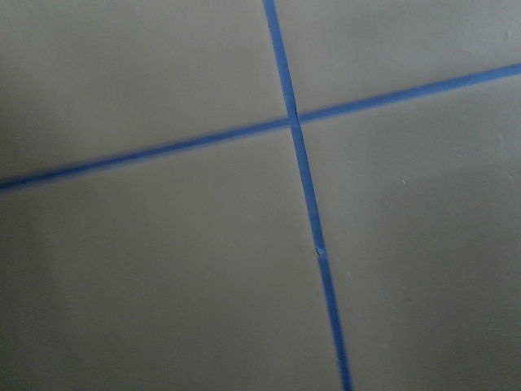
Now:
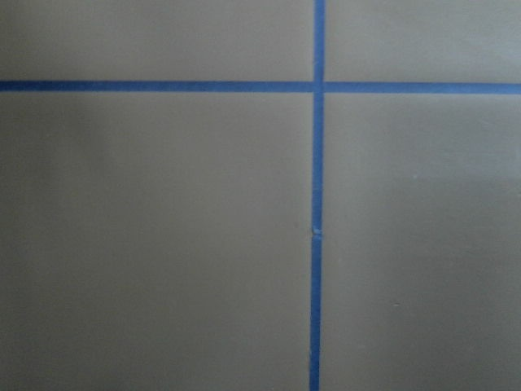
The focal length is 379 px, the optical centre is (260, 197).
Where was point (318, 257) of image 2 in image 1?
[328, 274]
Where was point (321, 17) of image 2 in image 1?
[283, 54]
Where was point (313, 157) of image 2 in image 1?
[303, 185]
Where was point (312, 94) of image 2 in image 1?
[289, 129]
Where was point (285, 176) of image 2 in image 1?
[281, 208]
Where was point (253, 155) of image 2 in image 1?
[248, 196]
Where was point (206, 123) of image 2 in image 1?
[198, 176]
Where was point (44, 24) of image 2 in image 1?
[33, 119]
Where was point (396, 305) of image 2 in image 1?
[409, 303]
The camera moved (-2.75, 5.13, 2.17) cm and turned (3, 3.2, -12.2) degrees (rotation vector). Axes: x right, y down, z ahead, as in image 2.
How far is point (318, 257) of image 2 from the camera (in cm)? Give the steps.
In image 1: (328, 274)
Lens distortion: small
Corrected for the turn = (328, 274) rotated by (-3, -3.2, 12.2) degrees = (287, 305)
Shift in y = 305 − 257 = 48 px
Pixels from centre = 305 − 197 = 108 px
Depth = (focal length × move down − pixels from centre × move ahead) / shift = (379 × 5.13 − 108 × 2.17) / 48 = (1944.27 − 234.36) / 48 = 1709.91 / 48 = 35.6 cm
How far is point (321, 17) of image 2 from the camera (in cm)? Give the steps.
In image 1: (283, 54)
Lens distortion: small
Corrected for the turn = (283, 54) rotated by (-3, -3.2, 12.2) degrees = (289, 82)
Shift in y = 82 − 17 = 65 px
Pixels from centre = 82 − 197 = -115 px
Depth = (focal length × move down − pixels from centre × move ahead) / shift = (379 × 5.13 − (-115) × 2.17) / 65 = (1944.27 − (-249.55)) / 65 = 2193.82 / 65 = 33.8 cm
